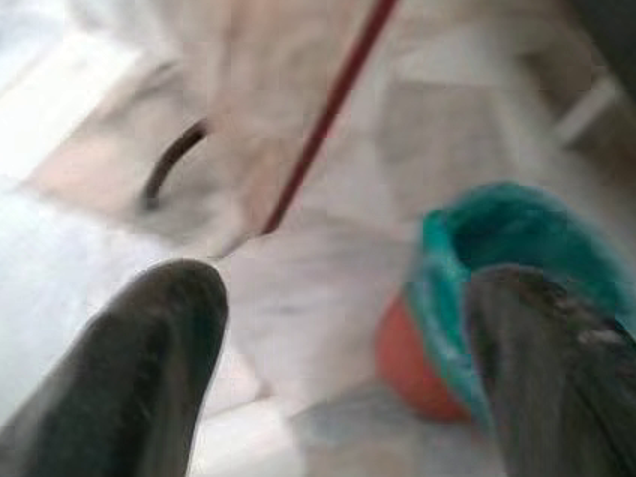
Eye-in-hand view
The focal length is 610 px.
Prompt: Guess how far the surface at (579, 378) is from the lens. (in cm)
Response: 6.6 cm

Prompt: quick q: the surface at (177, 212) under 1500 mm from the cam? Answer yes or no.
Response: Yes

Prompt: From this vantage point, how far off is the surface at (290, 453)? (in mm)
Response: 793 mm

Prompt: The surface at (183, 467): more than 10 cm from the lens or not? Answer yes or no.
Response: No

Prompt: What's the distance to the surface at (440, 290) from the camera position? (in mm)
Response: 640 mm

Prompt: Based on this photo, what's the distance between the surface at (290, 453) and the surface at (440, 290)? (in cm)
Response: 32.3 cm

